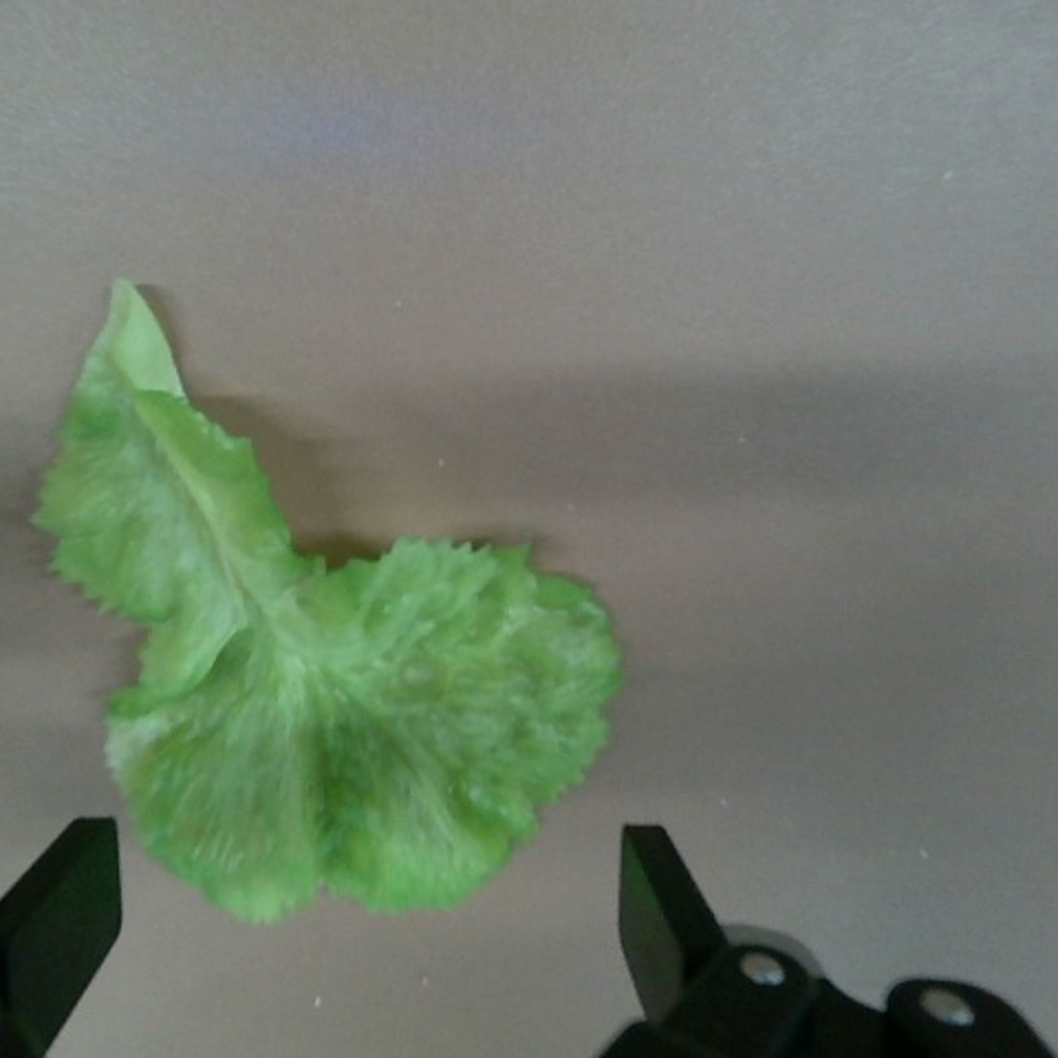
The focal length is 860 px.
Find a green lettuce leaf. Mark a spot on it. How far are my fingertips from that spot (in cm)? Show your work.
Where the fingertips would meet: at (376, 843), depth ≈ 16.4 cm
Green lettuce leaf: at (355, 728), depth ≈ 21.0 cm
Forward = object depth − fingertip depth = 21.0 − 16.4 = 4.6 cm
Right of the fingertips ≈ -0.8 cm
Down from the fingertips ≈ -1.2 cm
Distance = √(forward² + right² + down²) = √(4.6² + (-0.8)² + (-1.2)²) = 4.8 cm
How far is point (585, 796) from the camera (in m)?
0.232
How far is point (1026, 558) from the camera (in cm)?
21.7
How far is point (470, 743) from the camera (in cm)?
21.4
